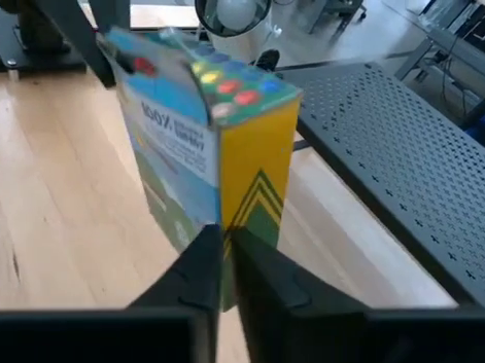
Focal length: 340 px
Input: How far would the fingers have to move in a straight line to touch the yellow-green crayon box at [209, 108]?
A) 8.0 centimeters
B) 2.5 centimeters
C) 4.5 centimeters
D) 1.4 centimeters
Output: C) 4.5 centimeters
